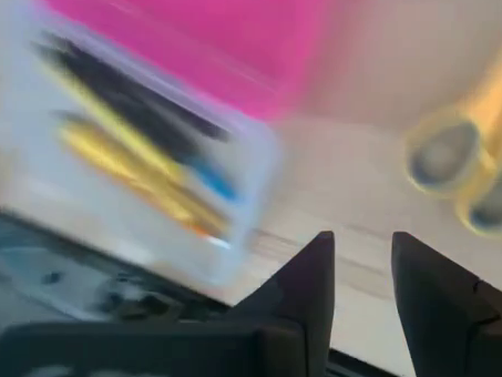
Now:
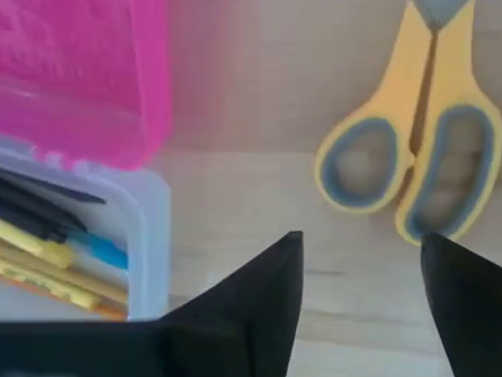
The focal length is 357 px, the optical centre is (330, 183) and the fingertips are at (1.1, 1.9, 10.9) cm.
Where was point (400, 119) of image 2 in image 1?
[486, 126]
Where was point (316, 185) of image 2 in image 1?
[402, 166]
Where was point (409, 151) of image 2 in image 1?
[486, 154]
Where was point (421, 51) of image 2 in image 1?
out of view
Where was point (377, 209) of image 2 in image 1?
[446, 195]
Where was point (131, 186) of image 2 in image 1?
[252, 135]
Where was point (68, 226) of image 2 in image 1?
[191, 155]
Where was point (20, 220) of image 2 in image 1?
[156, 141]
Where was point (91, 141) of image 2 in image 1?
[231, 93]
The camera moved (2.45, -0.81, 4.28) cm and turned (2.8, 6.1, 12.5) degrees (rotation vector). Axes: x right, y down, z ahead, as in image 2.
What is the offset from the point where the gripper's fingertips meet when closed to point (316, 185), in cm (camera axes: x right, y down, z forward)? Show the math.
Match in image 1: (402, 166)
Lens distortion: small
Without the rotation = (402, 166) rotated by (-2.8, -6.1, -12.5) degrees = (360, 173)
Disparity in x = 360 - 316 = 44 px
Pixels from centre = 360 - 330 = 30 px
Depth = (focal length × move right - pixels from centre × move ahead) / disparity = (357 × 2.45 - 30 × 4.28) / 44 = (874.65 - 128.4) / 44 = 746.25 / 44 = 17.0 cm
Right of the camera = (x - centre x) × depth / focal length = (316 - 330) × 17.0 / 357 = -0.7 cm
Down from the camera = (y - centre y) × depth / focal length = (185 - 183) × 17.0 / 357 = 0.1 cm
From the fingertips = (right, down, depth) - fingertips = (-0.7, 0.1, 17.0) - (1.1, 1.9, 10.9) = (-1.8, -1.8, 6.1) cm
Would the fingertips close on that exact spot? no
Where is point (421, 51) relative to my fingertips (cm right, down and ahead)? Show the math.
Match in image 1: out of view, so can't triangulate
Estimated depth ≈ 13.2 cm
Right of the camera = (x - centre x) × depth / focal length = (421 - 330) × 13.2 / 357 = 3.4 cm
Down from the camera = (y - centre y) × depth / focal length = (51 - 183) × 13.2 / 357 = -4.9 cm
From the fingertips = (right, down, depth) - fingertips = (3.4, -4.9, 13.2) - (1.1, 1.9, 10.9) = (2.3, -6.8, 2.3) cm
Would the fingertips close on that exact spot? no
